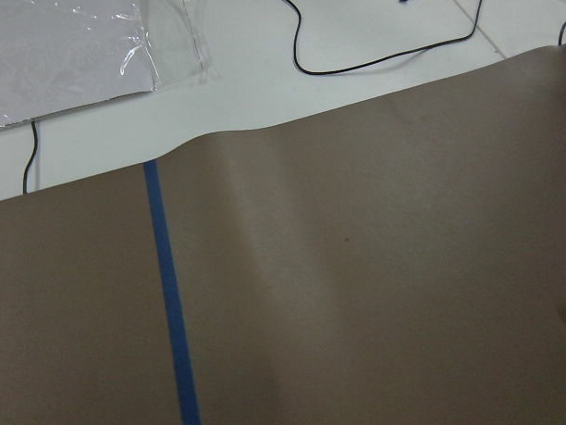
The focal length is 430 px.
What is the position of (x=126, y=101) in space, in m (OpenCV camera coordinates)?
(-0.190, -0.135, 0.522)

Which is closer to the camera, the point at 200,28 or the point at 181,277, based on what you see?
the point at 181,277

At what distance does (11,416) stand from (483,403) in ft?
0.877

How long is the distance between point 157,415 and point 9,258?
0.158 metres

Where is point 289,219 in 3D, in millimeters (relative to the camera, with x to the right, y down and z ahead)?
(5, 5, 301)

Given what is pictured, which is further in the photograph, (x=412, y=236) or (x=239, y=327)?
(x=412, y=236)

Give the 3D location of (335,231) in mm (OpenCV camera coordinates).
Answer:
(36, 13, 294)

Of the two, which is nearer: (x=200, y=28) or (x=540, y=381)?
(x=540, y=381)

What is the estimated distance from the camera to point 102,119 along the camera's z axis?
509 mm

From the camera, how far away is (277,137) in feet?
1.113

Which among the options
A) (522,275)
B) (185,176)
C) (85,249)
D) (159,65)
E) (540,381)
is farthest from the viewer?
(159,65)

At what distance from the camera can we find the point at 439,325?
25.6 cm

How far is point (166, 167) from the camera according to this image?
332 mm

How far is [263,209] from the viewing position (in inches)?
12.07

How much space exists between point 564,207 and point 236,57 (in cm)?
40.9

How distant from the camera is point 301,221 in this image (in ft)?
0.983

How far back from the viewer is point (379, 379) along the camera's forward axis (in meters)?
0.244

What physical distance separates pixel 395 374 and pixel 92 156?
396 mm

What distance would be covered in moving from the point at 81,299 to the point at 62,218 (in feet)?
0.227

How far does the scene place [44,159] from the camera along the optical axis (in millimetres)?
484

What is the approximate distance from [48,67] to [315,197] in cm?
44.6

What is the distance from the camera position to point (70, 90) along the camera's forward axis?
534 millimetres

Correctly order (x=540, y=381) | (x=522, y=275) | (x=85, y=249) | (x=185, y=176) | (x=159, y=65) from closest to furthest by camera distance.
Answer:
1. (x=540, y=381)
2. (x=522, y=275)
3. (x=85, y=249)
4. (x=185, y=176)
5. (x=159, y=65)
